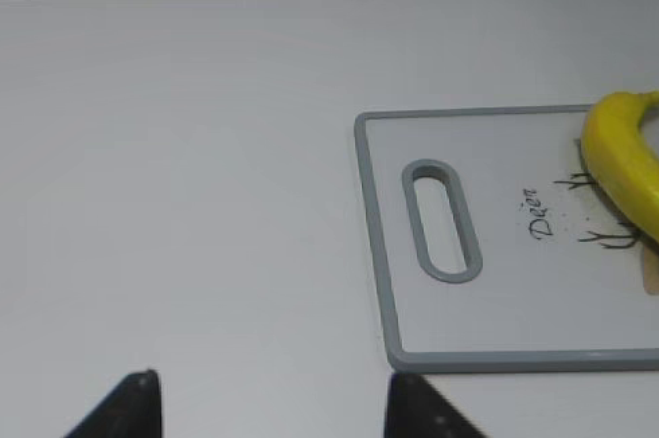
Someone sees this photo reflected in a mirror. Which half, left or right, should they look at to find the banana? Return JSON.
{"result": "left"}
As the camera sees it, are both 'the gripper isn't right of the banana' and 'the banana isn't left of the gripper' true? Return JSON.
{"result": "yes"}
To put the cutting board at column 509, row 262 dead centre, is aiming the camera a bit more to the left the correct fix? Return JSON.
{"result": "no"}
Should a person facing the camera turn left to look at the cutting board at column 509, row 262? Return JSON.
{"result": "yes"}
